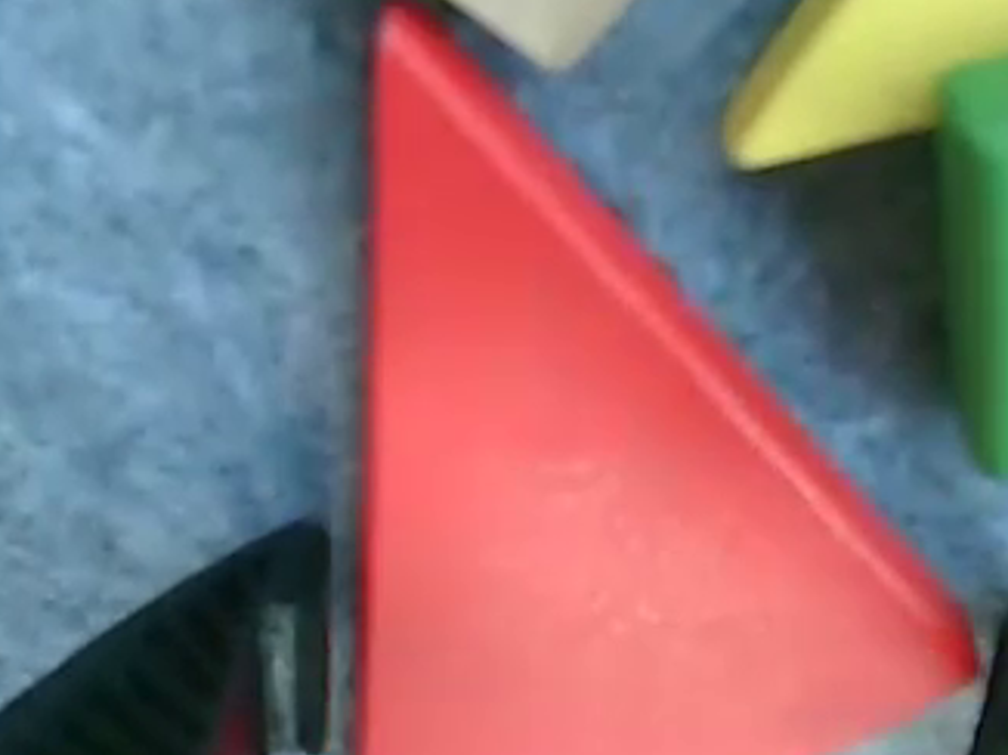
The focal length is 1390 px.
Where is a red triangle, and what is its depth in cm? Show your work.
Position in the image: (638, 608)
Edge pixels: (367, 497), (873, 512)
Apparent span = √((873 − 367)² + (512 − 497)²) = 506 px
Actual span ≈ 3.8 cm
Depth = focal length × actual span / apparent span = 1390 × 3.8 / 506 = 10.4 cm
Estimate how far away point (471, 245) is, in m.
0.094
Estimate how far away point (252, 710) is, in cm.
10.4
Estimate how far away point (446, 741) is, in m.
0.113
